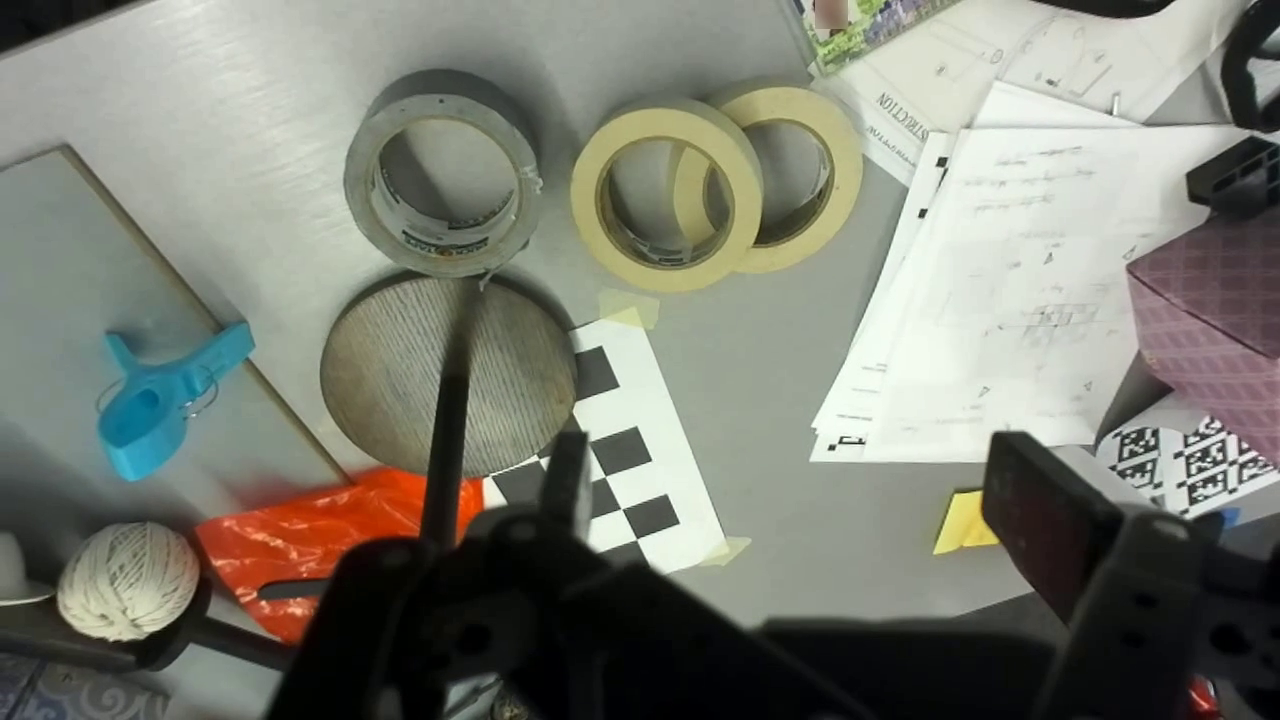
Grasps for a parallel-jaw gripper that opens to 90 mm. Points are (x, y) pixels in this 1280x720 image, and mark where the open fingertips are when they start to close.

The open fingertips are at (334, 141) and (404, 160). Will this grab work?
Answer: Yes

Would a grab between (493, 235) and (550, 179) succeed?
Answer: No

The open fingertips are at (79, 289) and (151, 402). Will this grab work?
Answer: No

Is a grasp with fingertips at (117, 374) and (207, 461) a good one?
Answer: Yes

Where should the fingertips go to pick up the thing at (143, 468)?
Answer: [[110, 372], [189, 471]]

